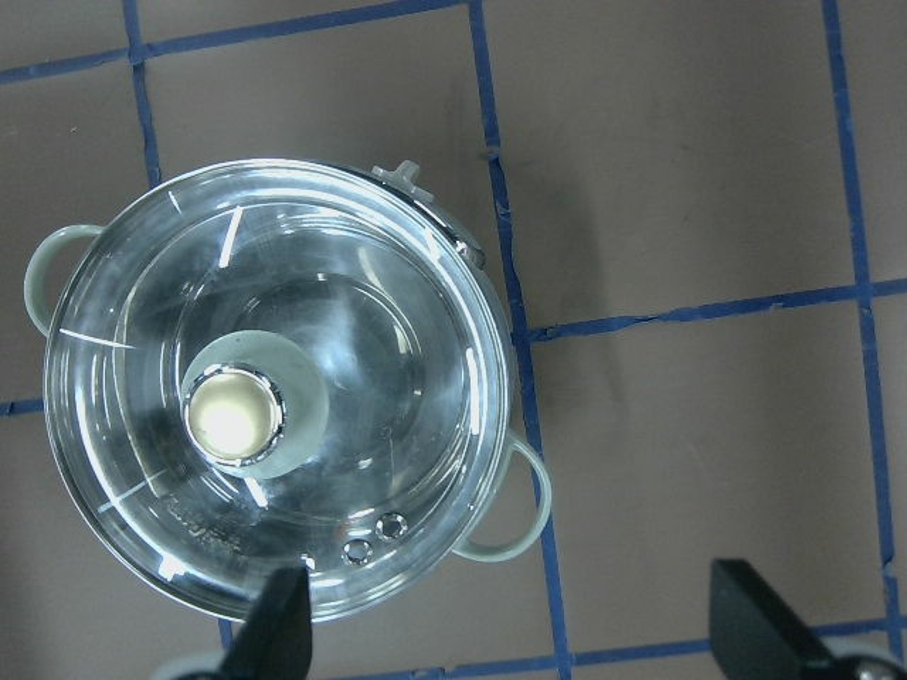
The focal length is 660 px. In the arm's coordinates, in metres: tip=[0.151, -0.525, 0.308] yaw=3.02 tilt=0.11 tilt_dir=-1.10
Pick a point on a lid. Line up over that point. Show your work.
Lid: pixel (278, 388)
Going straight down, the gripper lands at: (502, 455)
Offset right in the picture: about -0.096 m
Offset up in the picture: about 0.038 m
Picture right, in the arm's axes = (cos(yaw), sin(yaw)) = (cos(3.02), sin(3.02)) = (-0.993, 0.121)
Picture up, in the arm's axes = (-sin(yaw), cos(yaw)) = (-0.121, -0.993)
Move = offset right * picture right + offset up * picture up = -0.096 * (-0.993, 0.121) + 0.038 * (-0.121, -0.993) = (0.091, -0.049) m
New position = tip + move = (0.151, -0.525) + (0.091, -0.049) = (0.242, -0.574) m
Distance to move = sqrt(0.091^2 + (-0.049)^2) = 0.103 m
Already lined up (within 0.02 m)? 0.103 >= 0.02, so no
